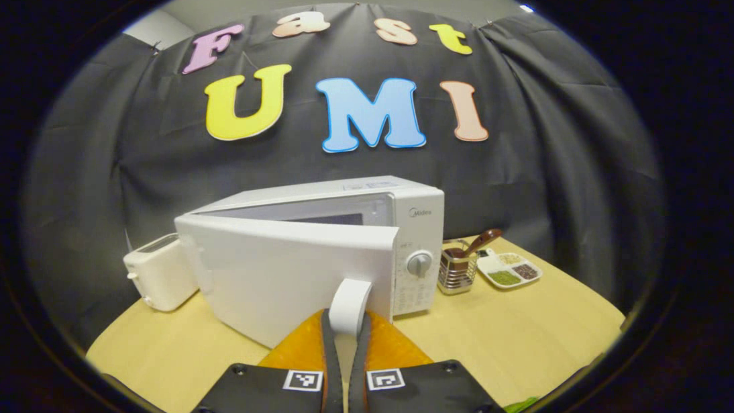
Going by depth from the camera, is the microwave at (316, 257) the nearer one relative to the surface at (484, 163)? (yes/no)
yes
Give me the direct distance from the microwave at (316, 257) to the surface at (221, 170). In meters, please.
0.665
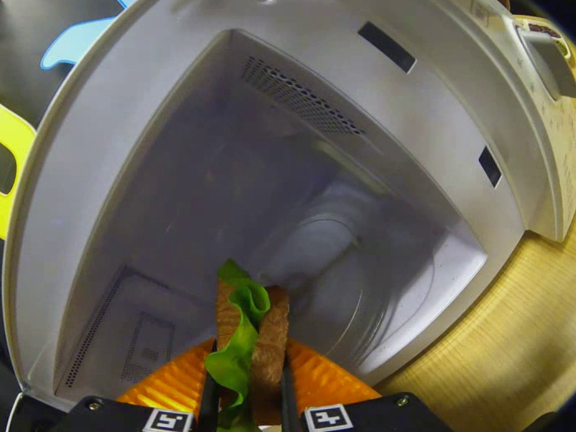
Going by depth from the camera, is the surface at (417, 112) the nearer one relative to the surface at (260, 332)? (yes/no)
yes
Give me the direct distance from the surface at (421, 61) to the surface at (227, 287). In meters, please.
0.138
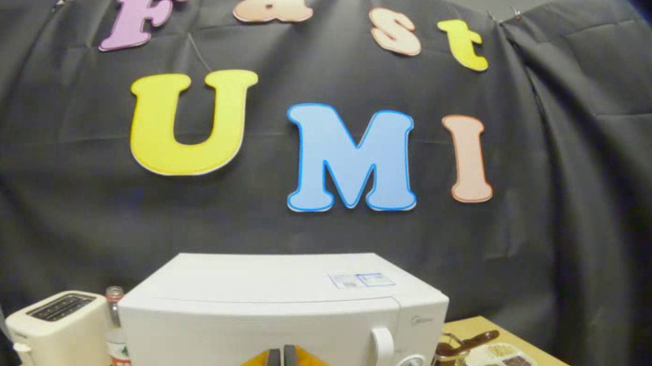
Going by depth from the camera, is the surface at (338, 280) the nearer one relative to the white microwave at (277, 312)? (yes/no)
no
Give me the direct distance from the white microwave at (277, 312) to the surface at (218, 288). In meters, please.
0.111
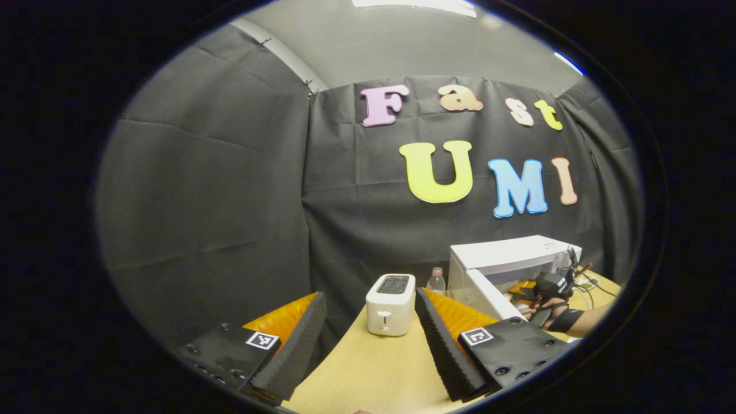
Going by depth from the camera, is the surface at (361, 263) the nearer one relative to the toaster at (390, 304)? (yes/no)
no
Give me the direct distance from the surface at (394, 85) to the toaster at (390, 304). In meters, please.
1.292
